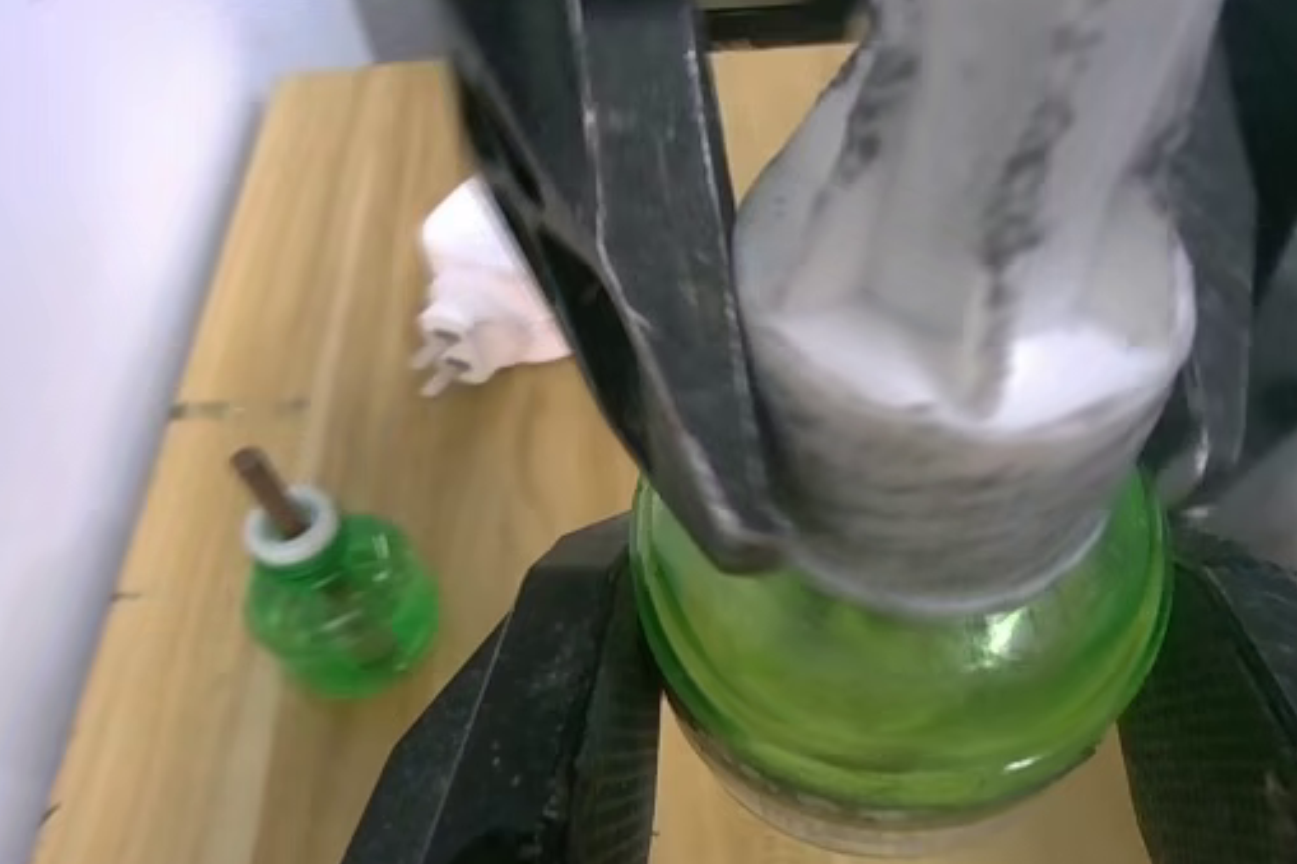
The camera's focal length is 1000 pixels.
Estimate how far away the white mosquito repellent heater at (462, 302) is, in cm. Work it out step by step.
Actual size ≈ 5.3 cm
Opposite edges: (423, 223), (497, 371)
Size in pixels = sqrt((497 - 423)^2 + (371 - 223)^2) = 165 px
Distance from the camera = focal length * actual size / size in pixels = 1000 * 5.3 / 165 = 32.1 cm
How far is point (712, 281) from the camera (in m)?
0.060
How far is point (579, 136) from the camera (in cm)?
6.0
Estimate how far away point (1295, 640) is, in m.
0.067
